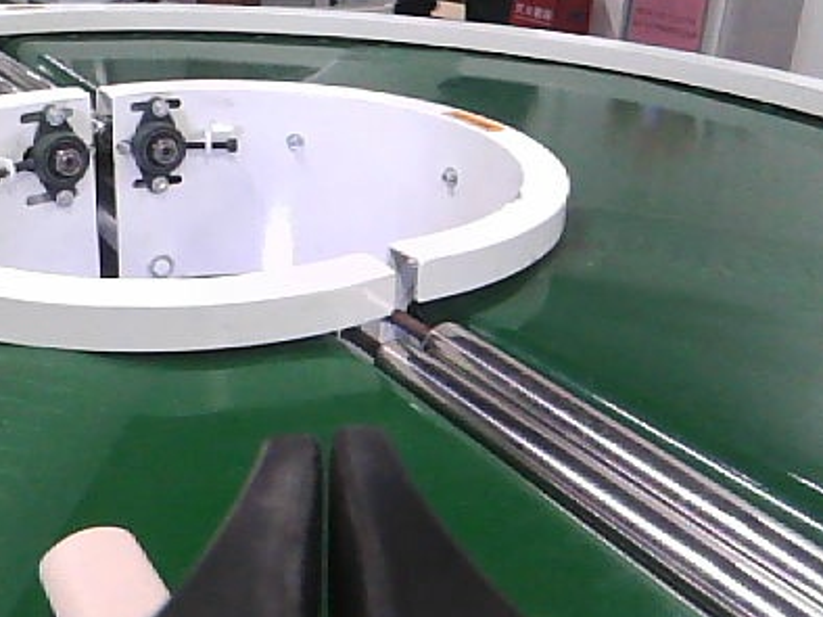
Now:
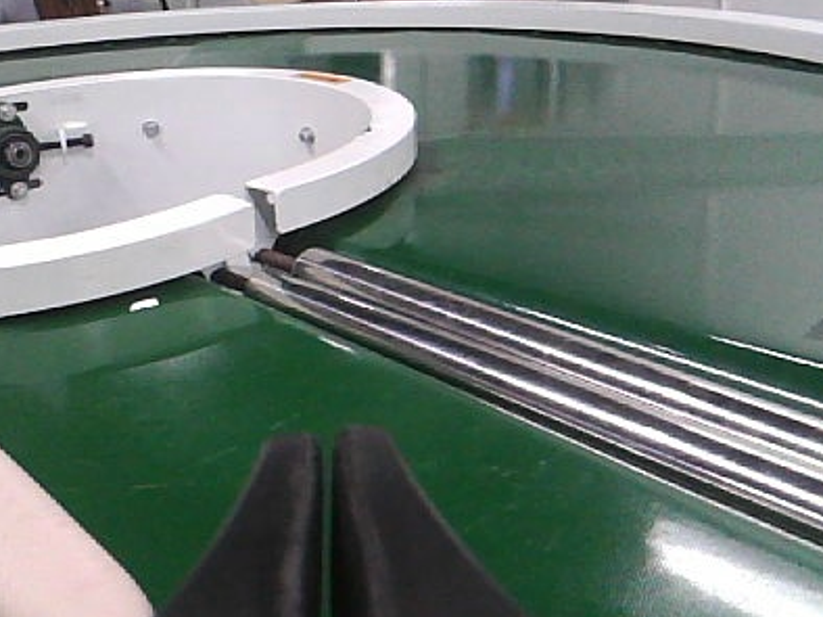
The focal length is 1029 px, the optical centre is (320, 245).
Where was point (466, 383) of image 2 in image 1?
[598, 521]
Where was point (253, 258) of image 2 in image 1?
[387, 319]
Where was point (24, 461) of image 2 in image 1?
[148, 526]
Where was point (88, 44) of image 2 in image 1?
[242, 34]
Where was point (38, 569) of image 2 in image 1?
out of view
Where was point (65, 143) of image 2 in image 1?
[210, 145]
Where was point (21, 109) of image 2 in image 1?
[174, 106]
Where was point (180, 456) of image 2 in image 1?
hidden
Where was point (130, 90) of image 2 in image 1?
[280, 102]
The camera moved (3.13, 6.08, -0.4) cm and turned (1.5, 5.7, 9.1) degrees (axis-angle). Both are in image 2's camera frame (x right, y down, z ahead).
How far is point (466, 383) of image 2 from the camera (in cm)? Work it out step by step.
Match in image 1: (598, 521)
Lens distortion: small
Without the rotation = (598, 521) rotated by (-1.5, -5.7, -9.1) degrees = (534, 504)
Disparity in y = 504 - 383 = 121 px
Pixels from centre = 504 - 245 = 259 px
Depth = (focal length × move down - pixels from centre × move ahead) / disparity = (1029 × 6.08 - 259 × (-0.4)) / 121 = (6256.32 - (-103.6)) / 121 = 6359.92 / 121 = 52.6 cm
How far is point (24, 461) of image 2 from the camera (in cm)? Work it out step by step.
Match in image 1: (148, 526)
Lens distortion: small
Without the rotation = (148, 526) rotated by (-1.5, -5.7, -9.1) degrees = (90, 594)
Disparity in y = 594 - 461 = 133 px
Pixels from centre = 594 - 245 = 349 px
Depth = (focal length × move down - pixels from centre × move ahead) / disparity = (1029 × 6.08 - 349 × (-0.4)) / 133 = (6256.32 - (-139.6)) / 133 = 6395.92 / 133 = 48.1 cm
